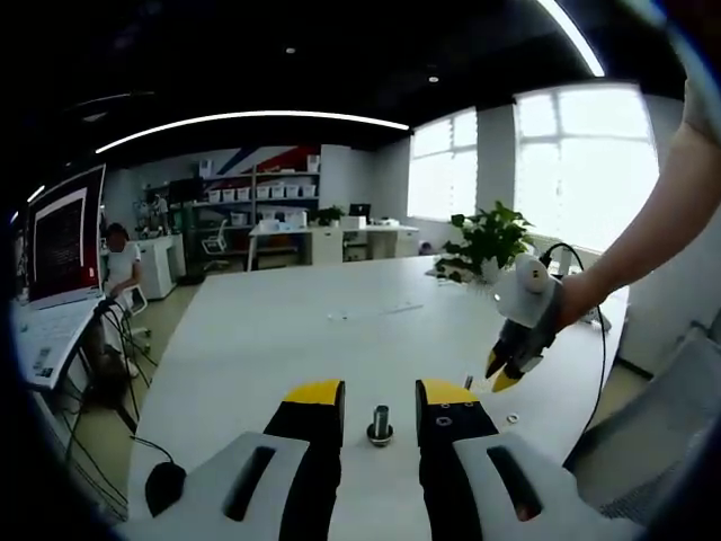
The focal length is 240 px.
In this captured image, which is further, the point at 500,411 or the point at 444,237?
the point at 444,237

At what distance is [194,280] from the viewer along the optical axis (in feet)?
10.755

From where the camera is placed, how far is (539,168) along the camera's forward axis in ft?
7.047

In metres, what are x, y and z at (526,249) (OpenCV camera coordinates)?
(0.738, -0.122, 0.988)

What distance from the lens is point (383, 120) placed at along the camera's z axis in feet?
13.575

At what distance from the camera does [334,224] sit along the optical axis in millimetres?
3697

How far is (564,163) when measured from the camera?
5.885 ft

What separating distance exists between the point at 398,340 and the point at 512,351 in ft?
0.945

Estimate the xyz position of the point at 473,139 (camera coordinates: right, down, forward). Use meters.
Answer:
(1.579, -2.166, 3.133)

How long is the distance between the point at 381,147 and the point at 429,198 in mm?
2747

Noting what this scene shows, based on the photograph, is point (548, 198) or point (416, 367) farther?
point (548, 198)

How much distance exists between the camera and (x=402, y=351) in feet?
1.635

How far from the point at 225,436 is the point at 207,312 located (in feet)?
1.606

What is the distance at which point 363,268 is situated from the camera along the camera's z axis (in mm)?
1156

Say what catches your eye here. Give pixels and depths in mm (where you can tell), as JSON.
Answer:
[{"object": "potted plant", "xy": [486, 240], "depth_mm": 968}, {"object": "black computer mouse", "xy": [166, 487]}, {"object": "lit monitor", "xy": [62, 237]}, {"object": "white bench", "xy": [294, 327], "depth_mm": 580}]

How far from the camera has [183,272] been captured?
320.7cm

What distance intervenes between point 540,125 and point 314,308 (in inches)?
124.57

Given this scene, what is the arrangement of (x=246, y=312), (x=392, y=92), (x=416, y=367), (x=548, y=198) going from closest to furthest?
1. (x=416, y=367)
2. (x=246, y=312)
3. (x=548, y=198)
4. (x=392, y=92)
